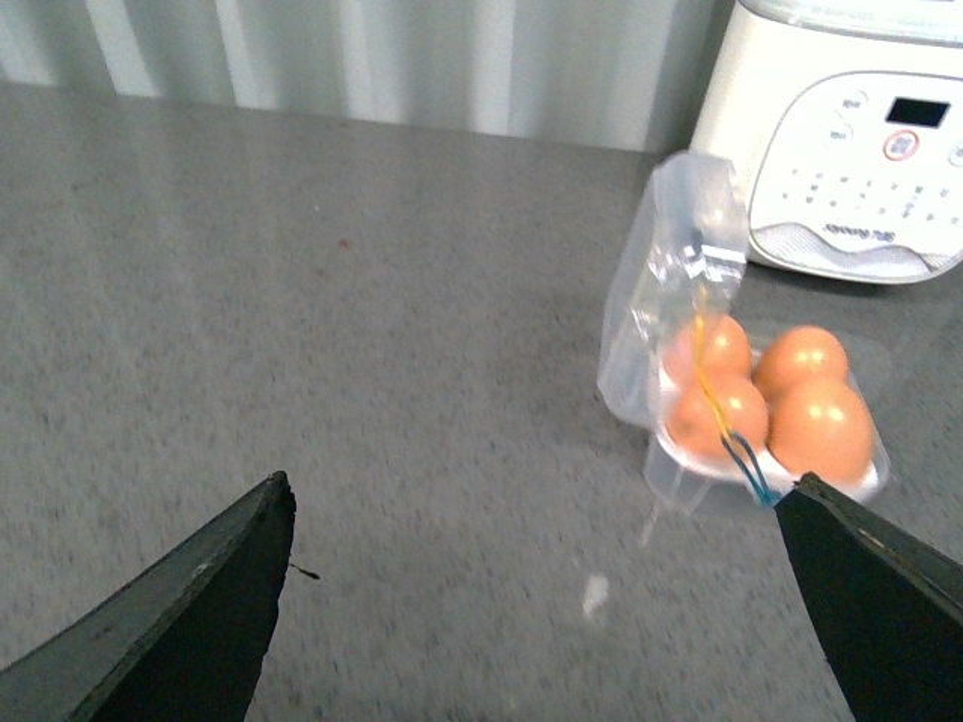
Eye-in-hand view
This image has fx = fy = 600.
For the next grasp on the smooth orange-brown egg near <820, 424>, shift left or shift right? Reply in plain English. I'd say right.
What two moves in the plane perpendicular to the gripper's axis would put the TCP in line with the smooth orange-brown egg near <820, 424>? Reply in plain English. The gripper should go 13.1 cm right and 7.3 cm down.
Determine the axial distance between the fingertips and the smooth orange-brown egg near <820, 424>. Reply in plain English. Looks like 12.4 cm.
